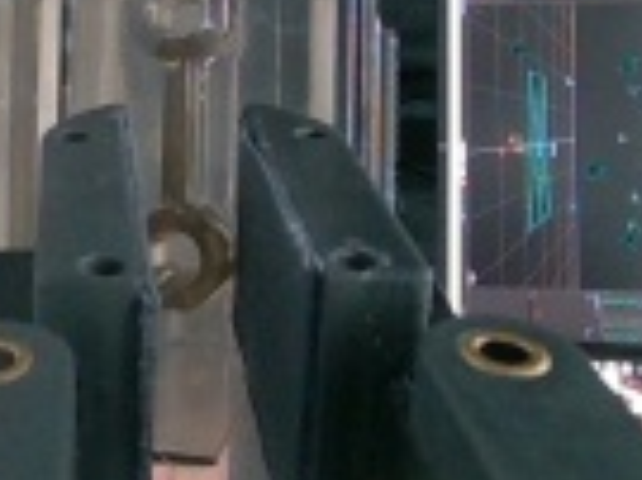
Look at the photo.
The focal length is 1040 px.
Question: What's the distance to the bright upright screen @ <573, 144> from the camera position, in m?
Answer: 1.74 metres

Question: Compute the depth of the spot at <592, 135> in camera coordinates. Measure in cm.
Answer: 174 centimetres

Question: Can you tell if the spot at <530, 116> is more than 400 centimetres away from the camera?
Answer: no

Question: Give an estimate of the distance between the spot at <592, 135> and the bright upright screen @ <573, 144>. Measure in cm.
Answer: 3 centimetres

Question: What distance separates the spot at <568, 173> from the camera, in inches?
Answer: 69 inches

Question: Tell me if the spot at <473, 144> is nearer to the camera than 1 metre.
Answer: no

